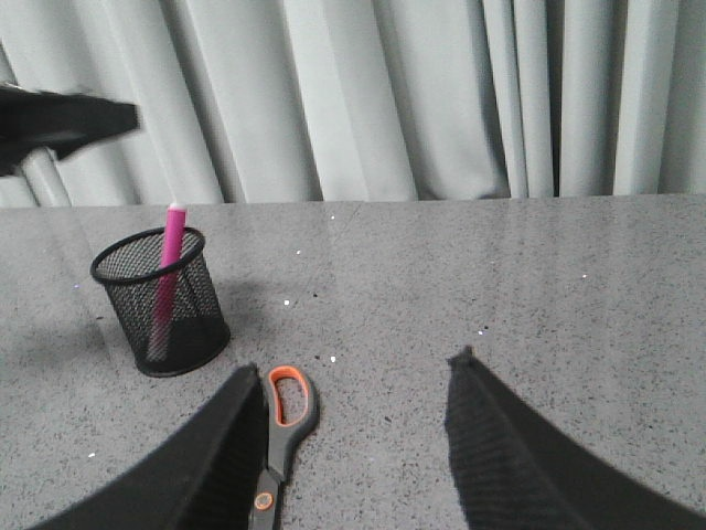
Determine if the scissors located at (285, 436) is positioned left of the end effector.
yes
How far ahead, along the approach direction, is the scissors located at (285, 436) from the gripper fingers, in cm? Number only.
19.4
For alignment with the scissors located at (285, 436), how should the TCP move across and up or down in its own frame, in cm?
left 4.5, then down 16.7
